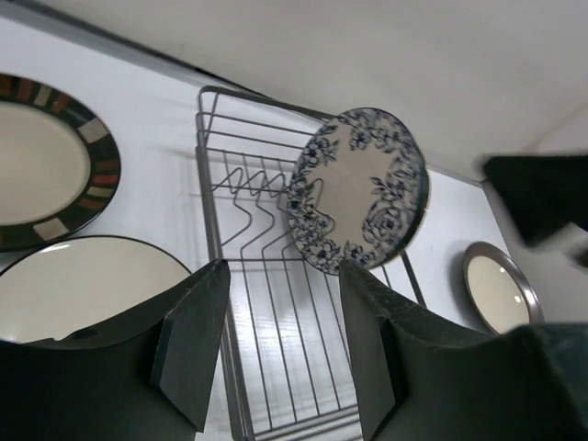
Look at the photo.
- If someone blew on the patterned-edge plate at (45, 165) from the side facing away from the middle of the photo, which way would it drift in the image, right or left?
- right
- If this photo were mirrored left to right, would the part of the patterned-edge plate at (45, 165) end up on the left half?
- no
